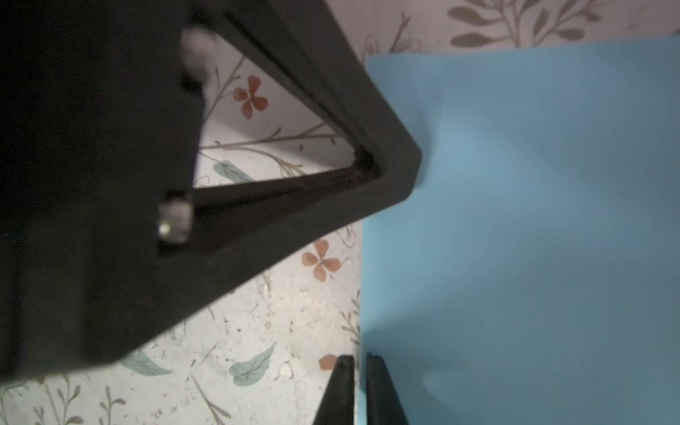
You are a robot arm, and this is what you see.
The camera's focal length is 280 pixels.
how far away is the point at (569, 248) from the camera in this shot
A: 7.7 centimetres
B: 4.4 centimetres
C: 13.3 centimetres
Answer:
A
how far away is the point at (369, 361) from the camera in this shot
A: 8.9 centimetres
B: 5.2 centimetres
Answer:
A
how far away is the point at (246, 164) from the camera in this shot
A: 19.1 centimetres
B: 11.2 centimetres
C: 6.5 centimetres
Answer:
B
